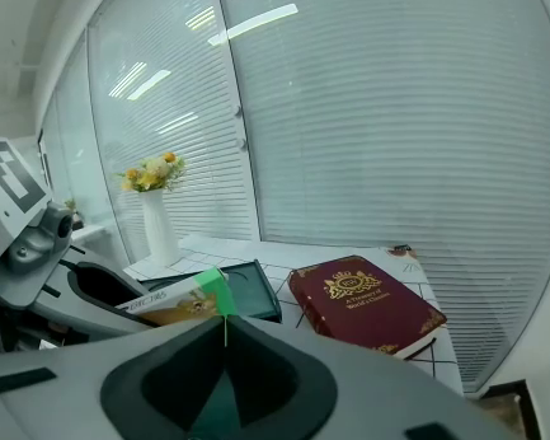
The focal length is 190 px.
The distance between the lens and pixel x=376, y=76 is 430 mm.
From where the picture was taken, pixel x=197, y=65 is about 544 mm away.
Comparing how far pixel x=194, y=157 and pixel x=304, y=154 are from the camera, the nearer is pixel x=304, y=154.
The straight-line distance between pixel x=197, y=65 and pixel x=273, y=300 is 775 mm.
